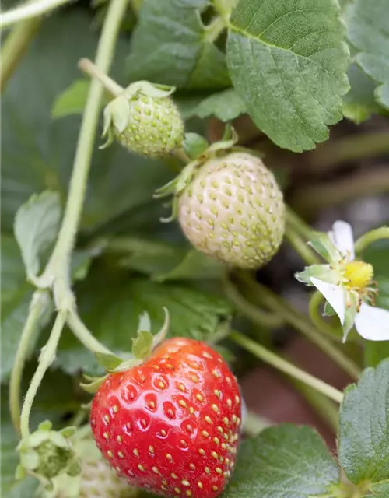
Input: Can you estimate how wide the pale white strawberry near column 234, row 211 actually is?
Output: 0.9 in
Input: What's the actual width across the green stem near column 23, row 352?
Output: 0.1 in
Input: If you measured the green stem near column 23, row 352 with a tape, what would you get along its longest side?
Output: 1.2 in
Input: How long is the strawberry calyx near column 198, row 160 at its longest point?
Output: 1.0 in
Input: For the log: distance between the pale white strawberry near column 234, row 211 and the strawberry calyx near column 198, row 160?
Output: 0.6 in
Input: Along its longest axis, how long is the small green strawberry near column 140, row 115?
Output: 1.1 in
Input: Camera distance of the green stem near column 23, row 352?
Output: 8.4 in
